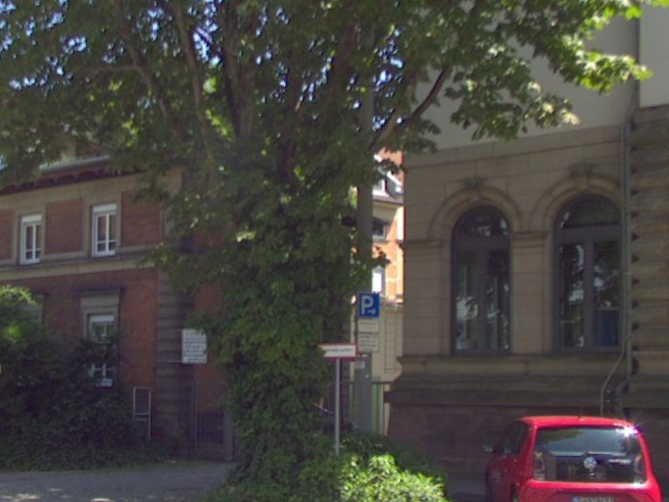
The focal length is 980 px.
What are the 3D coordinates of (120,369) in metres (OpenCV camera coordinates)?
(-5.29, 2.83, 23.78)

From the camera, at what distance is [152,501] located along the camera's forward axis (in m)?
14.3

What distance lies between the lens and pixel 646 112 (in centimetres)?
1837

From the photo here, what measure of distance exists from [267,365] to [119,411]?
830 centimetres

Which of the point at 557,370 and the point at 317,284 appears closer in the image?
the point at 317,284

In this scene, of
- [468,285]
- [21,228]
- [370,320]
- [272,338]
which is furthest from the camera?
[21,228]

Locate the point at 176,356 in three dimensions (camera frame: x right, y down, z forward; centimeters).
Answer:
(-376, 244, 2311)

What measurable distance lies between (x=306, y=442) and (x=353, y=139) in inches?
168

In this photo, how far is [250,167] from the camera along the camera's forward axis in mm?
12882

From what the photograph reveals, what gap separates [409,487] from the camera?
43.2 feet

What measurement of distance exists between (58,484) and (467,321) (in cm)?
1030

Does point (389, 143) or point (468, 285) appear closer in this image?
point (389, 143)

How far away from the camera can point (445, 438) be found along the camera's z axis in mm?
19763

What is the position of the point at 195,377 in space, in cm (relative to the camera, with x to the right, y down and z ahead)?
(-339, 301, 2375)

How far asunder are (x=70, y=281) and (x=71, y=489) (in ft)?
33.5

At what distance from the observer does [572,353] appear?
754 inches

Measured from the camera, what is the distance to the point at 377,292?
55.6 ft

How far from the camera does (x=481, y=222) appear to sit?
916 inches

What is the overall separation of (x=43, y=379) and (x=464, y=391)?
8.71 metres

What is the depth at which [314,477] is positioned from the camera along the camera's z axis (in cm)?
1346

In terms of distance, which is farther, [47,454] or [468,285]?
[468,285]

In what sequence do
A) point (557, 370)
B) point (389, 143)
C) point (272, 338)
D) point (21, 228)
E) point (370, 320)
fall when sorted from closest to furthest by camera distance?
point (389, 143), point (272, 338), point (370, 320), point (557, 370), point (21, 228)

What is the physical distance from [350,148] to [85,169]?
46.2ft
